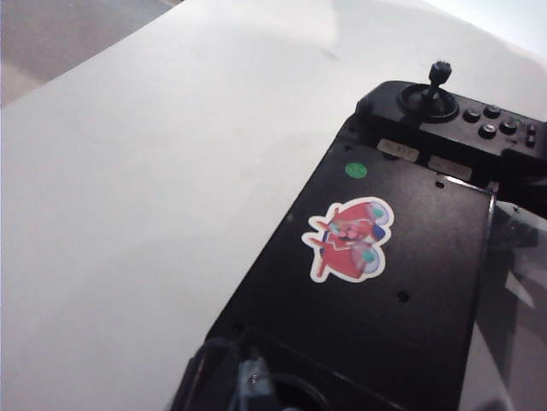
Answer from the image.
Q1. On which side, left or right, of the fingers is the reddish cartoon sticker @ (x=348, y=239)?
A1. right

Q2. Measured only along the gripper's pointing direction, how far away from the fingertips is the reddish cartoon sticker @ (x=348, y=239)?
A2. 6.7 centimetres

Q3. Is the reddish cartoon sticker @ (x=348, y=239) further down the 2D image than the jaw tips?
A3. no

